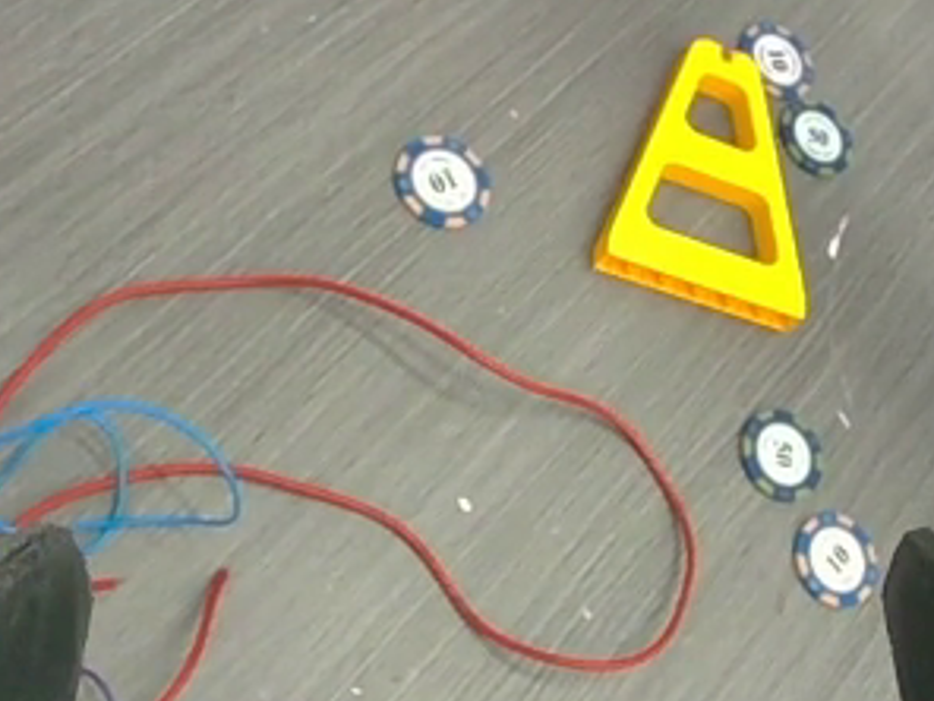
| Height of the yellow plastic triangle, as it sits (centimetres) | 1.6 |
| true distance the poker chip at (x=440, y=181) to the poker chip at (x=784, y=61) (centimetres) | 20.2 |
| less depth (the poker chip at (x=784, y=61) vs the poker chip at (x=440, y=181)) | poker chip at (x=440, y=181) |
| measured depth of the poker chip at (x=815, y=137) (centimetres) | 64.7 |
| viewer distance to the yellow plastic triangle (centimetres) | 58.4 |
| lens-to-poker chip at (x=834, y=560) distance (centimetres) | 56.9 |
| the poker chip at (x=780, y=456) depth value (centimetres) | 57.6 |
